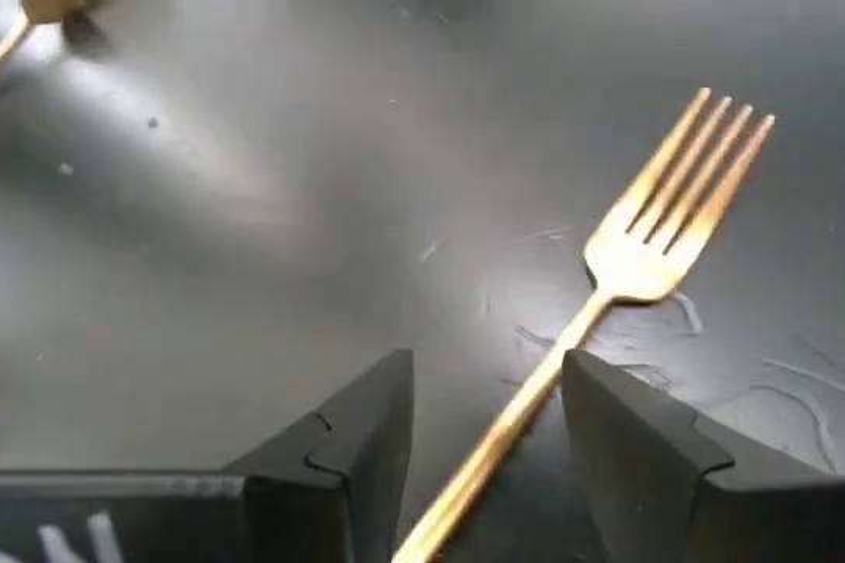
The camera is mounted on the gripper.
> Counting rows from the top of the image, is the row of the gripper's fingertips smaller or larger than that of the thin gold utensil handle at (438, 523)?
smaller
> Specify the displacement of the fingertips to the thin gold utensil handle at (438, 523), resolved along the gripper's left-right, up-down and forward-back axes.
1.2 centimeters left; 5.4 centimeters down; 1.0 centimeters forward
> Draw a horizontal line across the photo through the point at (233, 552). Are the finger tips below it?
no
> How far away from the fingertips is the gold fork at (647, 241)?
7.0 centimeters
